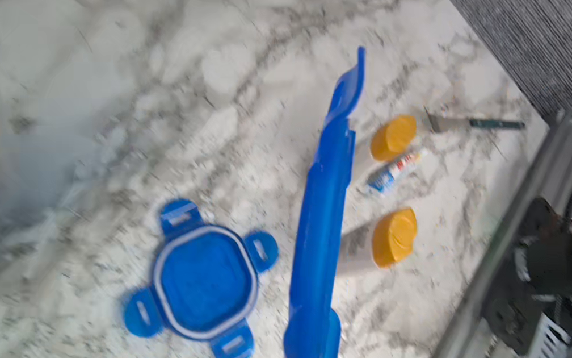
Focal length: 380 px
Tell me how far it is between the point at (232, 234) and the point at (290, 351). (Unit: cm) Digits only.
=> 23.0
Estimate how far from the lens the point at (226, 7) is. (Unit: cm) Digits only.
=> 39.3
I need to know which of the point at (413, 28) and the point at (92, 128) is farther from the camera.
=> point at (413, 28)
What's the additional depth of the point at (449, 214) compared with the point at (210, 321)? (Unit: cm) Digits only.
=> 14.7
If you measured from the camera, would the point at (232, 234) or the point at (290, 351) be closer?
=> point at (290, 351)
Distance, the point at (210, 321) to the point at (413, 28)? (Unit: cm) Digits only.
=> 43.5
